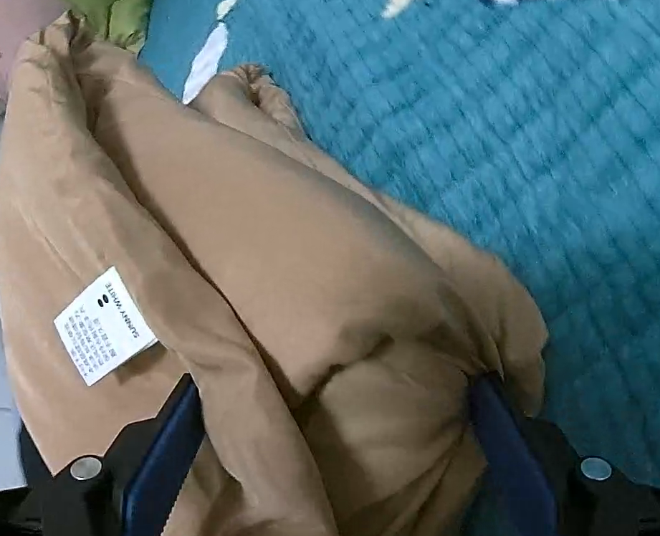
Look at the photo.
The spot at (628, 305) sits 0.106 metres from the camera.
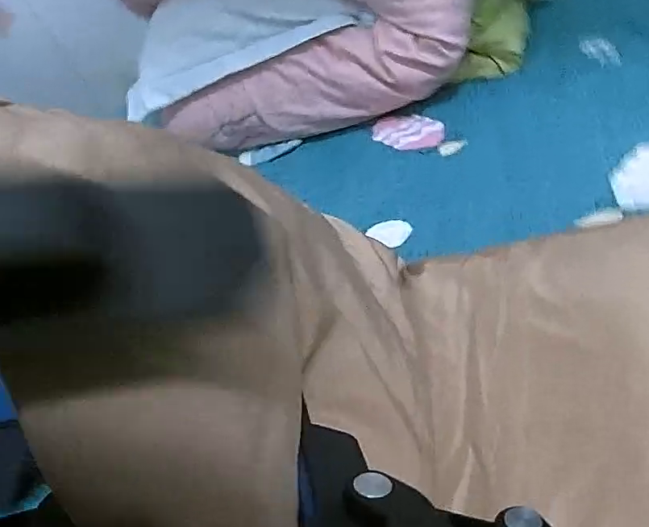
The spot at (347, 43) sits 0.528 metres from the camera.
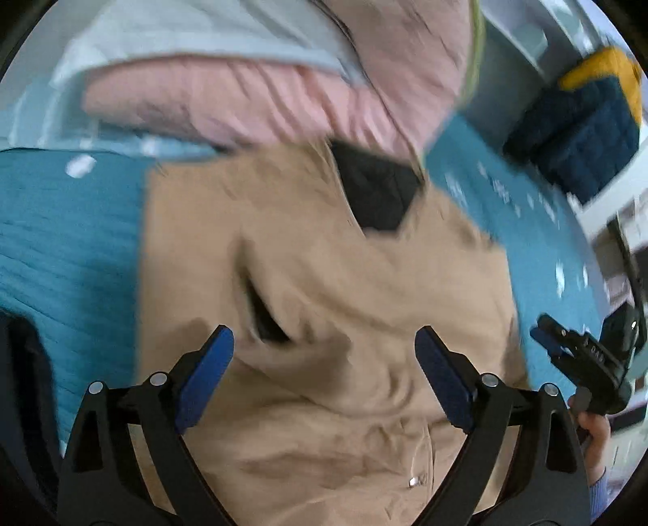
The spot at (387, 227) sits 0.244 metres from the camera.
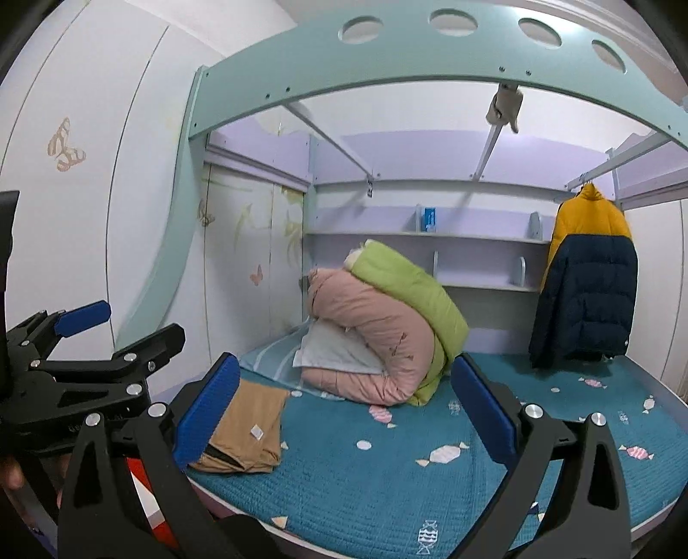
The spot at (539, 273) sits 1.103 metres from the camera.
